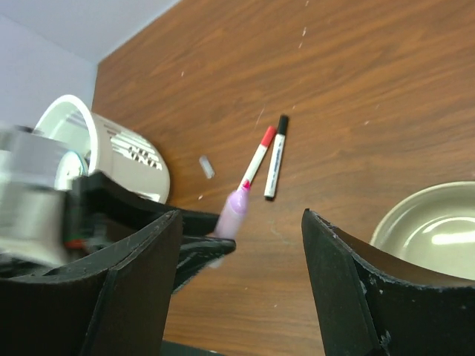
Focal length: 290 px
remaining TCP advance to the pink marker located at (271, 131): 24.1 centimetres
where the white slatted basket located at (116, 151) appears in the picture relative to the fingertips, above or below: above
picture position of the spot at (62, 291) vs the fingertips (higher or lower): lower
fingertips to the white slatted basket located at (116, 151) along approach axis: 23.6 centimetres
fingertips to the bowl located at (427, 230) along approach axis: 6.0 centimetres
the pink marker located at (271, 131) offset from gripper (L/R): right by 4.1 centimetres
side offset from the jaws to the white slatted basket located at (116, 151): left by 19.2 centimetres
